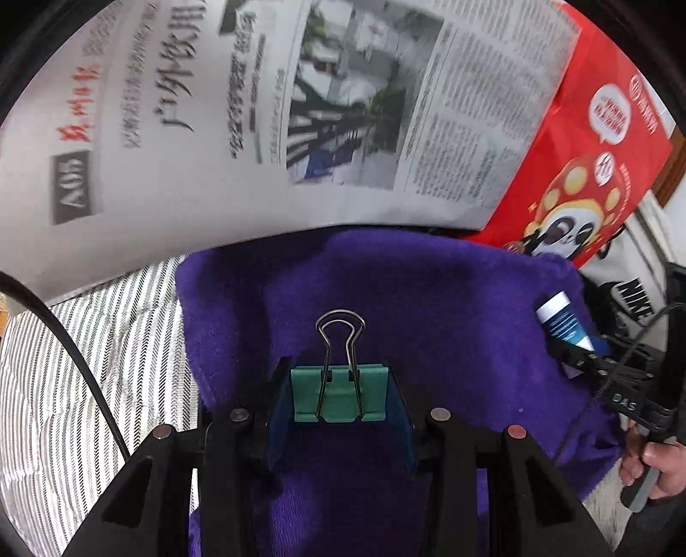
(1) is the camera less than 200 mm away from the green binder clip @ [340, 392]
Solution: Yes.
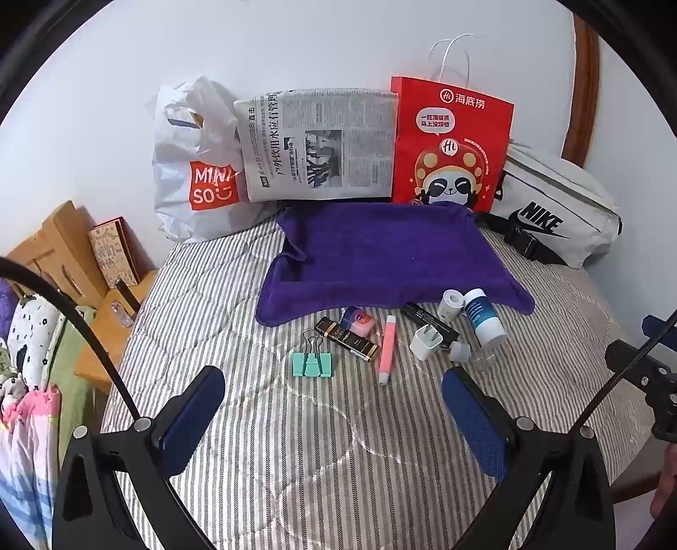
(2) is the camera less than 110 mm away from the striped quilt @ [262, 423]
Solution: No.
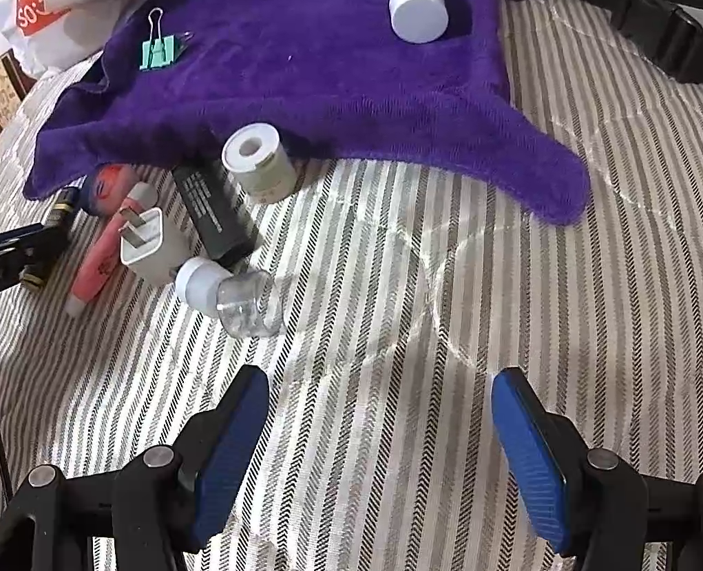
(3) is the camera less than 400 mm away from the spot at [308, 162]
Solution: Yes.
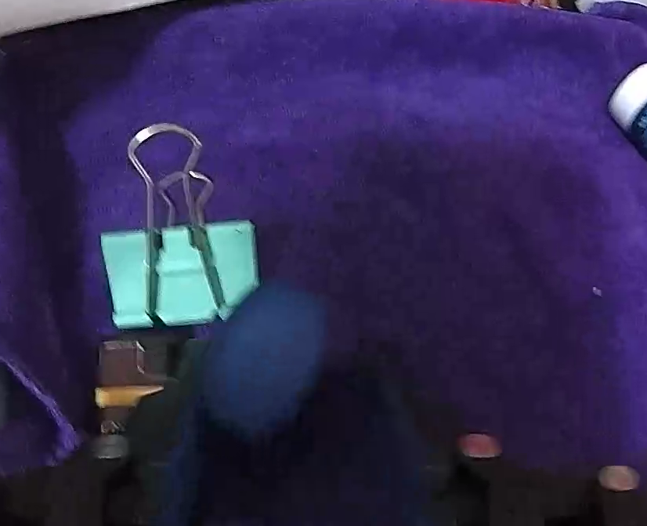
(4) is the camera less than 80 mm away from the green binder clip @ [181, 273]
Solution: No.
